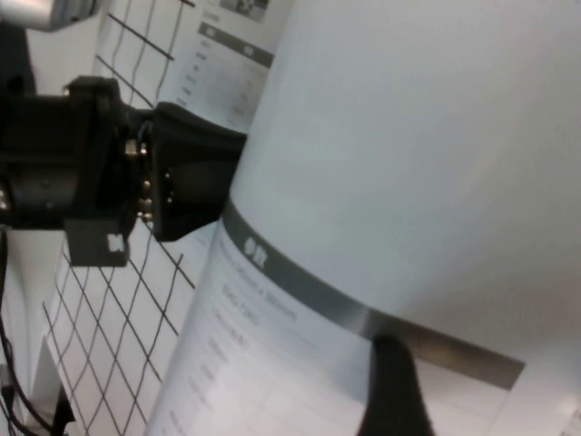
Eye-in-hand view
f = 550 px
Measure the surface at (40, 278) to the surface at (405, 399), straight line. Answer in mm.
It's about 678 mm.
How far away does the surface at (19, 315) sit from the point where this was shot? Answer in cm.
Close to 75.9 cm.
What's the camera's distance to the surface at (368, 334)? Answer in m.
Looks like 0.129 m.
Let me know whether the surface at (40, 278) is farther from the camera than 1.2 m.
nope
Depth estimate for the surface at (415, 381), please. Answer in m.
I'd estimate 0.097 m.
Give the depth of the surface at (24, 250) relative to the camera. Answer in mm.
Its depth is about 741 mm.
